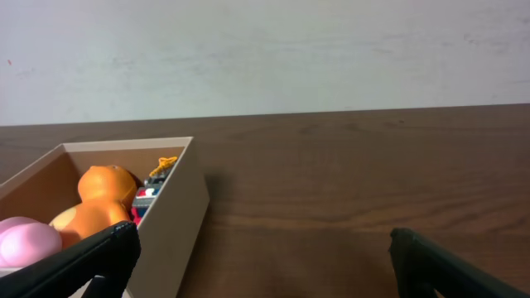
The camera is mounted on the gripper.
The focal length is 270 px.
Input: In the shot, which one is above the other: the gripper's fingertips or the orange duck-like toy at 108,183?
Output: the orange duck-like toy at 108,183
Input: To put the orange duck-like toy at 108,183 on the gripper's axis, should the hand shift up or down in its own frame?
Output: down
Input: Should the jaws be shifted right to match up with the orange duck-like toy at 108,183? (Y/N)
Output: N
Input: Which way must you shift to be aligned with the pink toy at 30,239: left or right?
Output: left
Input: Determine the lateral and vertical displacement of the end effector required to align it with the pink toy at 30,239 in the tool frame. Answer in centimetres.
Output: left: 19.3 cm; down: 9.0 cm
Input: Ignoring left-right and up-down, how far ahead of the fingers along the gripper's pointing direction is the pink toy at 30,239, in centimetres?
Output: 9.6 cm
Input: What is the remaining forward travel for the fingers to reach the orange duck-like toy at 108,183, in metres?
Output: 0.201 m
